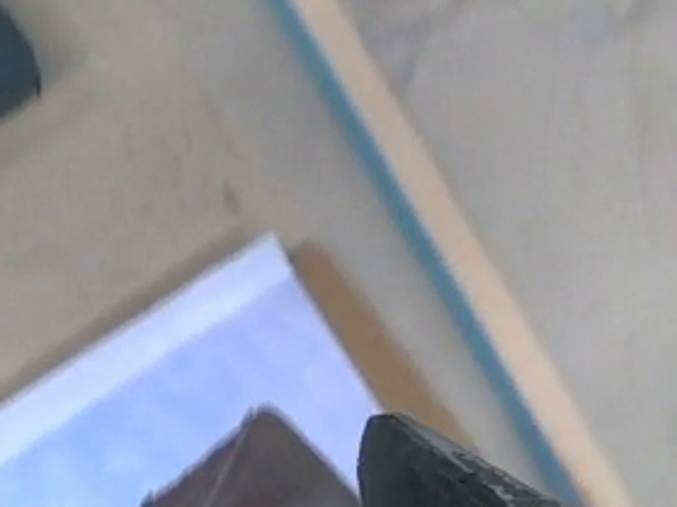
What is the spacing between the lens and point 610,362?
385 millimetres

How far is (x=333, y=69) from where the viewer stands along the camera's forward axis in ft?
1.21

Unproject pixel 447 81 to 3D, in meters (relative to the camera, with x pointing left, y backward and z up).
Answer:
(-0.035, -0.381, 0.060)

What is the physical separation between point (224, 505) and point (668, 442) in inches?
6.11

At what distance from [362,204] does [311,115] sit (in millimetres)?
35

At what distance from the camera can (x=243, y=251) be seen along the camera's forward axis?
1.146 feet

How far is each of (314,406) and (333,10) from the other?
136mm

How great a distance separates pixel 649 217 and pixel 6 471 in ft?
0.78

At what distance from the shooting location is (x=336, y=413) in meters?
0.35

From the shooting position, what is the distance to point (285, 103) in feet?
1.19

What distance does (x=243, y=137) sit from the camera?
359 millimetres

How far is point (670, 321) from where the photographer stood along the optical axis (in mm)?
393

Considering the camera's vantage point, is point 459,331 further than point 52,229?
Yes

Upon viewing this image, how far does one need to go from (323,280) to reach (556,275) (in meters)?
0.08

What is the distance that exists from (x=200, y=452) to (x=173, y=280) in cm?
5.8

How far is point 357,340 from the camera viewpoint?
1.181 ft

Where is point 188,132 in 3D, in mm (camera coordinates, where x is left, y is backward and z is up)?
(52, -354, 41)

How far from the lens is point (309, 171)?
1.194ft

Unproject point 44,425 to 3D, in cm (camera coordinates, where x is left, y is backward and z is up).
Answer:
(9.4, -32.5, -5.6)
